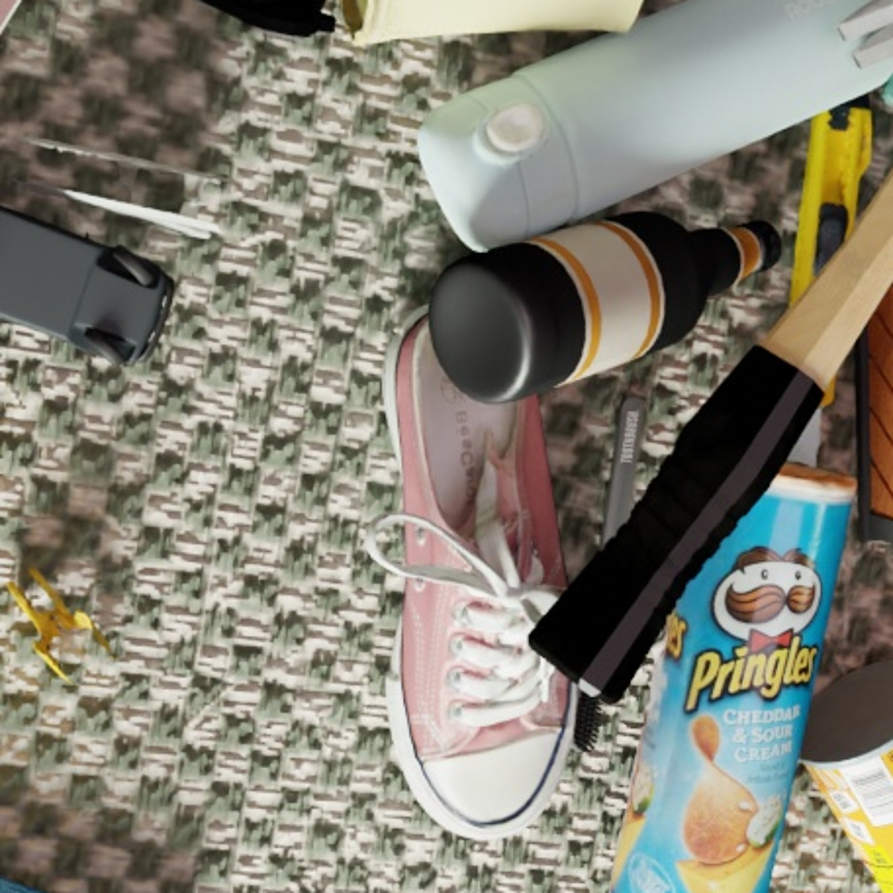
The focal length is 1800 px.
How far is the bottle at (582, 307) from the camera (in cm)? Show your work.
Edges: (431, 345), (780, 247)
Real span across the view ≈ 15.1 cm
Span in pixels = √((780 - 431)² + (345 - 247)²) = 362 px
Depth = focal length × real span / span in pixels = 1800 × 15.1 / 362 = 75.1 cm
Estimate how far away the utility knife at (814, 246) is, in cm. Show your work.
Edges: (844, 105), (797, 463)
Real span across the view ≈ 16.6 cm
Span in pixels = √((844 - 797)² + (463 - 105)²) = 361 px
Depth = focal length × real span / span in pixels = 1800 × 16.6 / 361 = 82.8 cm
